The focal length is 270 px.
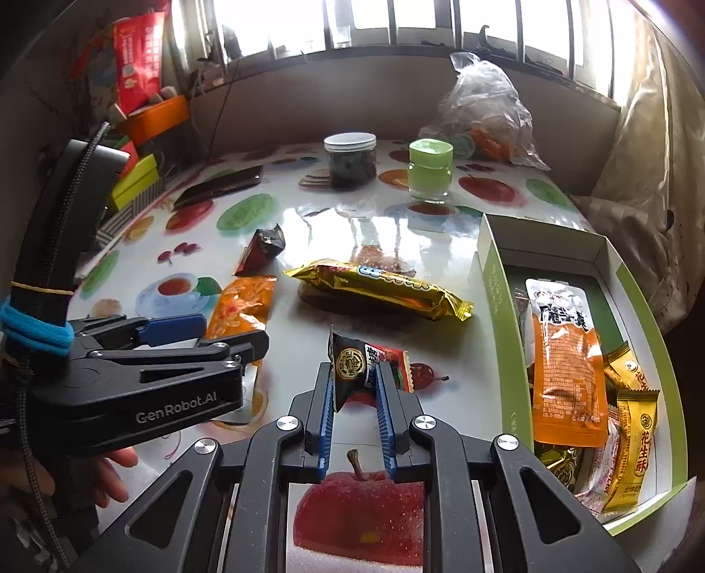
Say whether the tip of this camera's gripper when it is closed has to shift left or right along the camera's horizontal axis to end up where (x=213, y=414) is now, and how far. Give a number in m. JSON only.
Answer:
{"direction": "left", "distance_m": 0.055}

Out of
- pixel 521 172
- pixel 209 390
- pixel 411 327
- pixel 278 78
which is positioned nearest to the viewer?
pixel 209 390

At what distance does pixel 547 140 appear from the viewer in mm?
416

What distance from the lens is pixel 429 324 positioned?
0.180 m

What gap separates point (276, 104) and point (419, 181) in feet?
1.485

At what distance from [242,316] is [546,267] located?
0.863ft

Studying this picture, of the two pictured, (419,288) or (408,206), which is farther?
(408,206)

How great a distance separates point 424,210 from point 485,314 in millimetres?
151

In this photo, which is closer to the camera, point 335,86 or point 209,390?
point 209,390

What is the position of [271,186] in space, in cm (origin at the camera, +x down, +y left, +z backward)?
(-16.9, 11.9, -36.9)

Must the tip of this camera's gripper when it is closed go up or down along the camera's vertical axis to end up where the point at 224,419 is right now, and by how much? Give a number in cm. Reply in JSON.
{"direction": "down", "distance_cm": 3.8}

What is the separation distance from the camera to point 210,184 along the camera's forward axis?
0.395 m

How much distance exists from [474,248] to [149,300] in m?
0.329

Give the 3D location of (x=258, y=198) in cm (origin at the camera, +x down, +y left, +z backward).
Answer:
(-14.1, 12.8, -34.3)

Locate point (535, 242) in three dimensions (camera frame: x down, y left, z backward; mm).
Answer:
(-53, -170, -205)

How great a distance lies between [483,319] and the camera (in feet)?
0.582

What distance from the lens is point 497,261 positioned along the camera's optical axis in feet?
0.542

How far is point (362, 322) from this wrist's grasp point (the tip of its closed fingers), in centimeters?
6.2

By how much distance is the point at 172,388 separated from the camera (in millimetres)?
74

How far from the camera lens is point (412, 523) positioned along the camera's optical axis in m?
0.099

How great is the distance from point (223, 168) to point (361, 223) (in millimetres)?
412

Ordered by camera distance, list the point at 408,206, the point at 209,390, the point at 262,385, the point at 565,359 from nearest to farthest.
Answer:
the point at 209,390 < the point at 565,359 < the point at 262,385 < the point at 408,206

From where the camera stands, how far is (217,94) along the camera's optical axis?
0.471 metres

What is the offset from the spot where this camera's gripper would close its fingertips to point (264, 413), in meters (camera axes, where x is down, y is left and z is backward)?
(0.031, 0.054, -0.018)

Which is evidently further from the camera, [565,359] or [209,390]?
[565,359]

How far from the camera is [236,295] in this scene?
0.206 m

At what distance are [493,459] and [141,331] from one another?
7.69 inches
